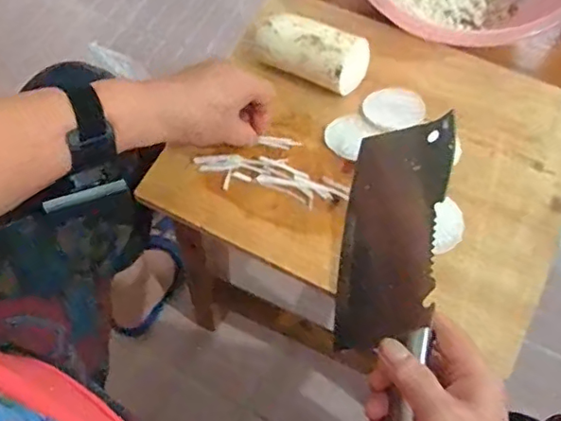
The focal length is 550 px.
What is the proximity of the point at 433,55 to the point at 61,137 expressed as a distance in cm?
40.2

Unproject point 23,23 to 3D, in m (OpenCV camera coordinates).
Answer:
(-0.631, -0.455, 1.296)

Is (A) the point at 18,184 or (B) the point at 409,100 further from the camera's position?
(B) the point at 409,100

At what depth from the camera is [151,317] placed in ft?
2.941

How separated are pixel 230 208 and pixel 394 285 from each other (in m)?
0.165

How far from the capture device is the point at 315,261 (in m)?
0.478

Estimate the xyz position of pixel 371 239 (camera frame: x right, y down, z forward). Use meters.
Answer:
(0.071, 0.025, 0.455)

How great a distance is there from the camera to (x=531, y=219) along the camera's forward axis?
51.0 centimetres

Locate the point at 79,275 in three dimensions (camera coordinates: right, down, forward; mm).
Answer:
(-184, 60, 479)

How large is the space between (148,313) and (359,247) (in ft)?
1.670

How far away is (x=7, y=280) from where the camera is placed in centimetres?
44.6

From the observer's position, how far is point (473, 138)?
555 mm

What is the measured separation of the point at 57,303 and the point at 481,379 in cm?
34.3

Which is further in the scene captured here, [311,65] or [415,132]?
[311,65]

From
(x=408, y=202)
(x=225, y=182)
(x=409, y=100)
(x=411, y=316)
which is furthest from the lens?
(x=409, y=100)

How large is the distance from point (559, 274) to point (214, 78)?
78.8cm

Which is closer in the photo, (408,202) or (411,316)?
(411,316)

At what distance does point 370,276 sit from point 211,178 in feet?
0.571

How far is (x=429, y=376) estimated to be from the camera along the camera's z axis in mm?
352

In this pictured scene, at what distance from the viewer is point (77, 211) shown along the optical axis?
1.589ft

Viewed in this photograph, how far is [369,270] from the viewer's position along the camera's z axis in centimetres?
44.1

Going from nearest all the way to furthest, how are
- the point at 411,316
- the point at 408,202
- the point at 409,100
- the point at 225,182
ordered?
the point at 411,316
the point at 408,202
the point at 225,182
the point at 409,100

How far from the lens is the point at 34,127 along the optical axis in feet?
1.172
